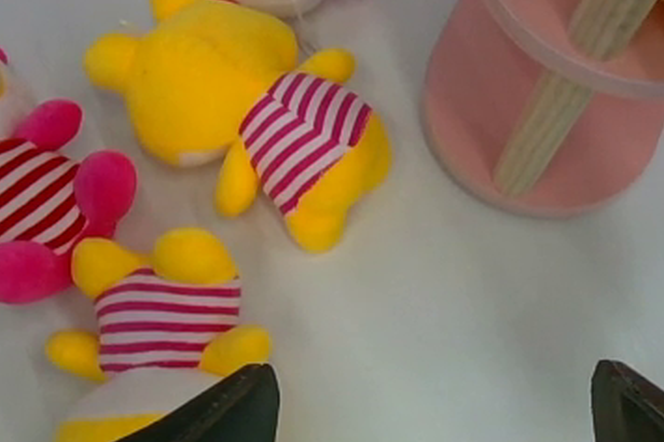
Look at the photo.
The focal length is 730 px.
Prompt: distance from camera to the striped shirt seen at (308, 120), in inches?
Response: 17.5 inches.

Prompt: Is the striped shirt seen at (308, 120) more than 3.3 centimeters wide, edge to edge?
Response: Yes.

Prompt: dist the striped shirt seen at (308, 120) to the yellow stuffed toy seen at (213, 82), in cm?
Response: 6.3 centimeters.

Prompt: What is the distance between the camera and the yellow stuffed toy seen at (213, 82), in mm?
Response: 445 millimeters.

